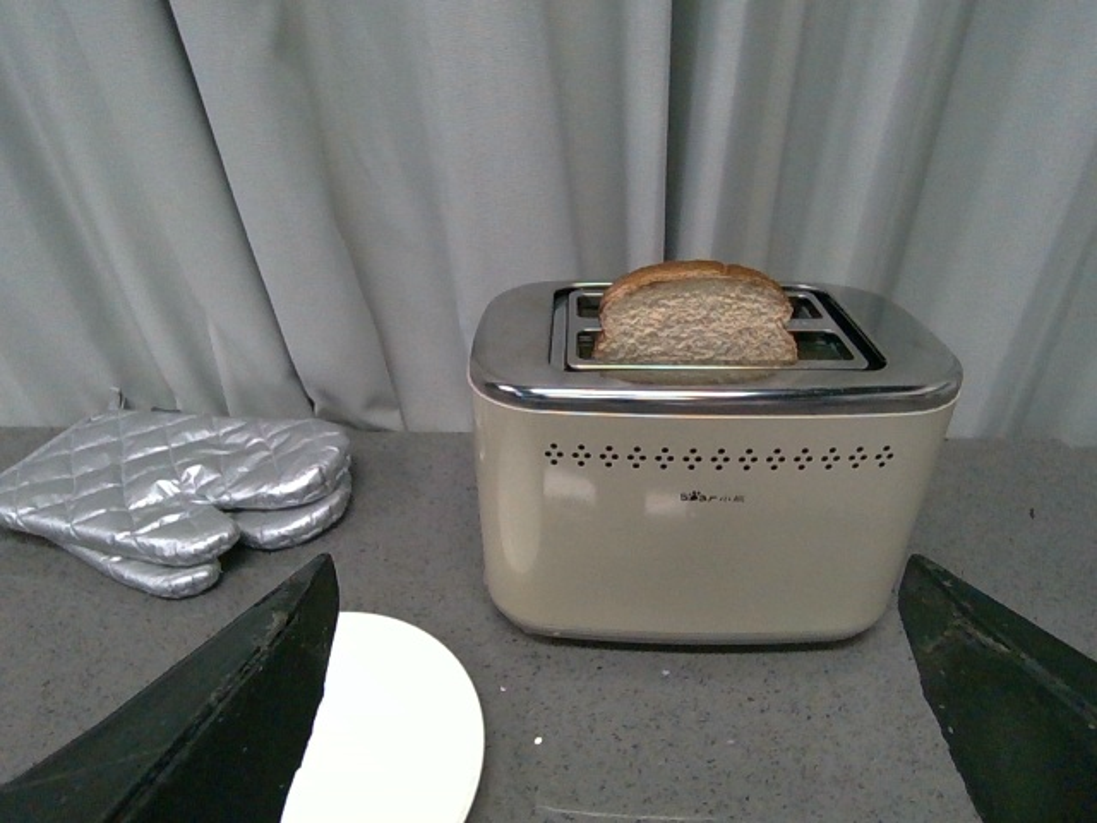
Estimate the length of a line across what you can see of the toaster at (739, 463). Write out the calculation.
Real span ≈ 23.6 cm
Endpoints: (476, 461), (932, 465)
Span in pixels = √((932 - 476)² + (465 - 461)²) = 456 px
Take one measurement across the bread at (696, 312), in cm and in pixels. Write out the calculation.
Real span ≈ 9.2 cm
Endpoints: (601, 311), (791, 314)
Span in pixels = √((791 - 601)² + (314 - 311)²) = 190 px
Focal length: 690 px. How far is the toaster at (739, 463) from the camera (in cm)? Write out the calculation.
Depth = focal length × real span / span in pixels = 690 × 23.6 / 456 = 35.7 cm
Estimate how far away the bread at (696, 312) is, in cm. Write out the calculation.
Depth = focal length × real span / span in pixels = 690 × 9.2 / 190 = 33.4 cm
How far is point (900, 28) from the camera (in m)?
0.463
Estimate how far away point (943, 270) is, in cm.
56.5
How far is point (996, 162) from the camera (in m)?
0.510
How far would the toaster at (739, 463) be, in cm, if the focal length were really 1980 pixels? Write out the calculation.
Depth = focal length × real span / span in pixels = 1980 × 23.6 / 456 = 102.5 cm
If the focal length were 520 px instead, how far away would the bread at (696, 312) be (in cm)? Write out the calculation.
Depth = focal length × real span / span in pixels = 520 × 9.2 / 190 = 25.2 cm
